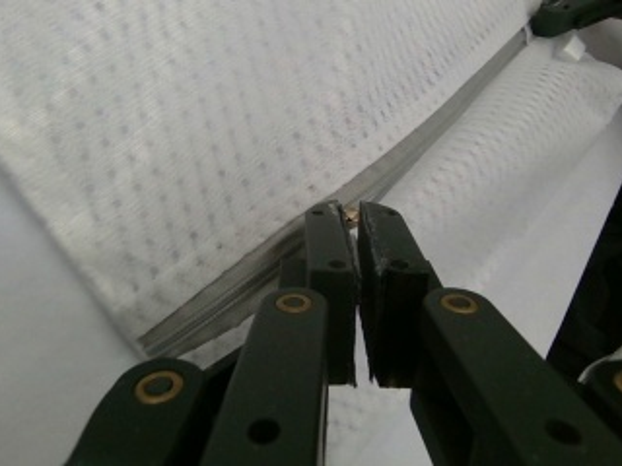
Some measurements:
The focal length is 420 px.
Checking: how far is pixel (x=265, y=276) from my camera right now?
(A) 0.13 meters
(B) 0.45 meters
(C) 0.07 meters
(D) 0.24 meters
A

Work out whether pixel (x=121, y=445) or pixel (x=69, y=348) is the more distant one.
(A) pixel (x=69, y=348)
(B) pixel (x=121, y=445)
A

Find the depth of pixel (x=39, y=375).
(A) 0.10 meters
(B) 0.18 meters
A

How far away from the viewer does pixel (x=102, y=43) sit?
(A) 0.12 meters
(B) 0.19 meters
A

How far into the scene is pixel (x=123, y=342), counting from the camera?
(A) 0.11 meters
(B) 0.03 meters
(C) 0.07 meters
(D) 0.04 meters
A

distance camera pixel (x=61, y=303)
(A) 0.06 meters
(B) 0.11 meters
B

